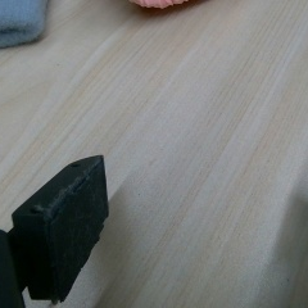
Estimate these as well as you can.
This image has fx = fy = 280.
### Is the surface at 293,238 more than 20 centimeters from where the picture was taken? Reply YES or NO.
NO

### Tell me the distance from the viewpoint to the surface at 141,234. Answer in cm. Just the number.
10.1

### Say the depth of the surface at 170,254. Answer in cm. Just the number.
9.6

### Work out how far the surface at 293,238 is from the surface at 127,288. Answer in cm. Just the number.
6.0

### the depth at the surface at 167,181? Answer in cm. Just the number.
10.9

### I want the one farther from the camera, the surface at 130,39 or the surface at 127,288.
surface at 130,39

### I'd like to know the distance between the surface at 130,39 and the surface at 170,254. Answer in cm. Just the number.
11.2

